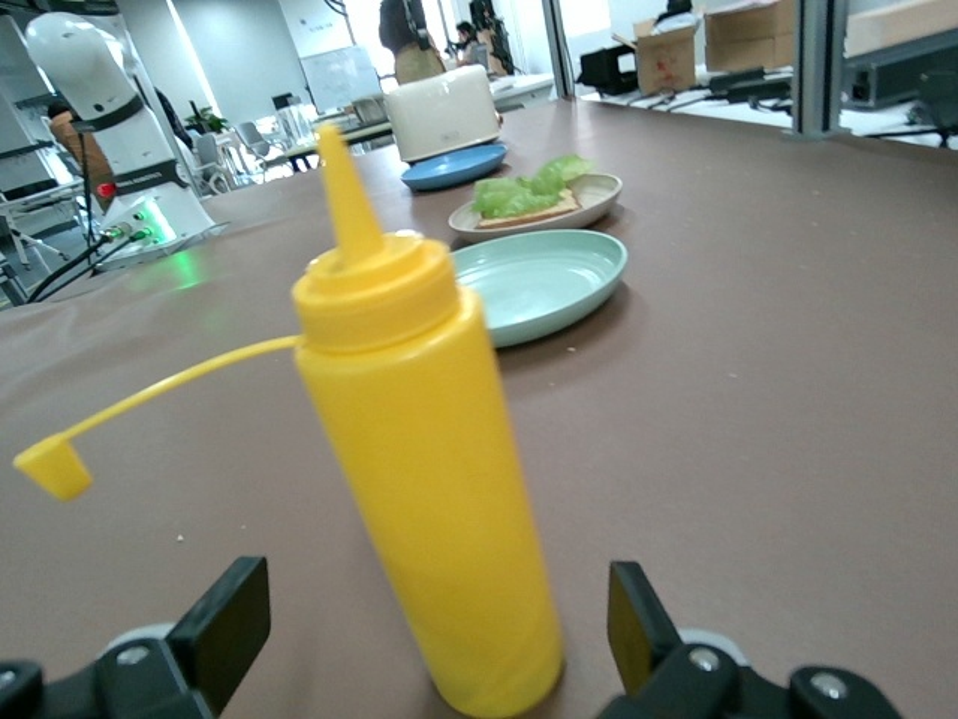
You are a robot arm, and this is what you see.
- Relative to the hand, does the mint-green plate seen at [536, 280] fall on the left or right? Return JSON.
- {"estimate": "right"}
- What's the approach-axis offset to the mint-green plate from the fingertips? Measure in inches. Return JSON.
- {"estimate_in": 13.3}
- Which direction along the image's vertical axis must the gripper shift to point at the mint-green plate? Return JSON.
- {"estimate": "up"}
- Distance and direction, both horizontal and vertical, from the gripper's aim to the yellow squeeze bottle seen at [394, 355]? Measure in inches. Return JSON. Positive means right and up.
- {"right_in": -0.3, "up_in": 2.6}
